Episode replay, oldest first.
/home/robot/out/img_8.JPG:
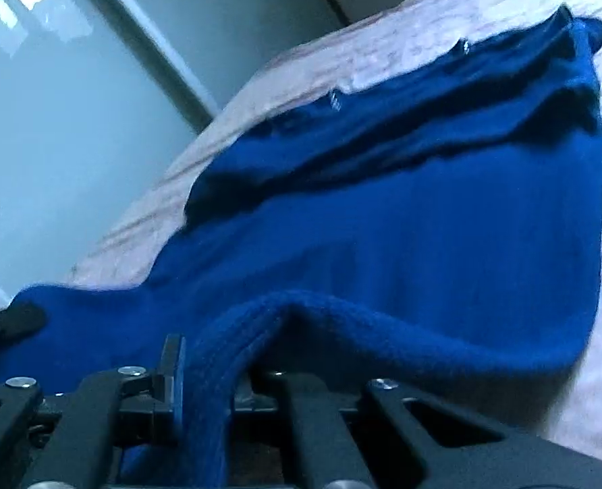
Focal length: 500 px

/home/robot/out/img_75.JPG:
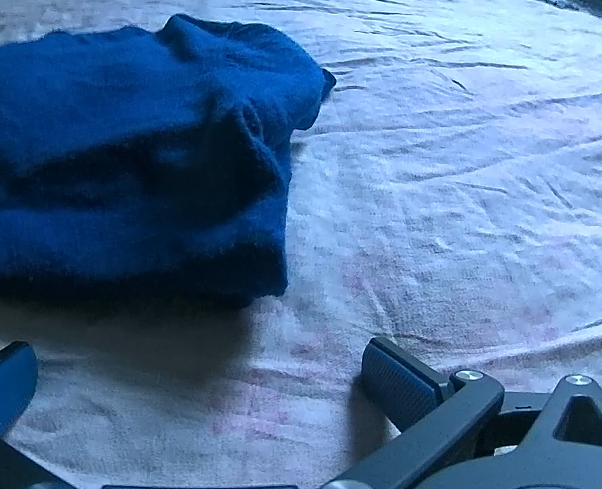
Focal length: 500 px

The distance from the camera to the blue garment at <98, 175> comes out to 0.180 m.
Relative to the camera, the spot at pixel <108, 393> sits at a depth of 0.133 m.
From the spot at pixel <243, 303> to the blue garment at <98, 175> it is 0.076 m.
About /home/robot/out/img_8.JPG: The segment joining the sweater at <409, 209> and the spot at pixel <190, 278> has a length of 0.199 m.
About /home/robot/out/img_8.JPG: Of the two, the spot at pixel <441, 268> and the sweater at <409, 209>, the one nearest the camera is the spot at pixel <441, 268>.
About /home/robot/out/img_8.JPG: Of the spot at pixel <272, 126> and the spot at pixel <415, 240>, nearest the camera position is the spot at pixel <415, 240>.
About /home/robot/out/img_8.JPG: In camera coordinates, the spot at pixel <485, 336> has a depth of 0.212 m.
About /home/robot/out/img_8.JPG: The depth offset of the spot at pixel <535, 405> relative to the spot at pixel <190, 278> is -0.244 m.
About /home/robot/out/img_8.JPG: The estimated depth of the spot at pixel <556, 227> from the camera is 0.233 m.
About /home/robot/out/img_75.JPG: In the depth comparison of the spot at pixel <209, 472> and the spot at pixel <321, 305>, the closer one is the spot at pixel <209, 472>.
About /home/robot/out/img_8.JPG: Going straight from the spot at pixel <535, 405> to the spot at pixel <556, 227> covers 0.098 m.
